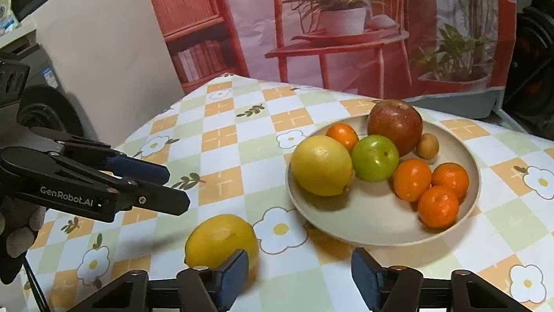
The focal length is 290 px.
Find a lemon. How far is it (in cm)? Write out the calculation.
Pixel: (321, 163)
Edges: (290, 165), (352, 165)
Size in the image = 352 - 290 = 62 px
True size ≈ 5.8 cm
Distance = focal length × true size / size in the image = 290 × 5.8 / 62 = 27.1 cm
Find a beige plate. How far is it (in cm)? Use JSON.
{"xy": [368, 215], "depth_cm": 26.5}
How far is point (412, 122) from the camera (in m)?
0.278
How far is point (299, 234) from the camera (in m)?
0.267
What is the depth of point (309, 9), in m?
0.722
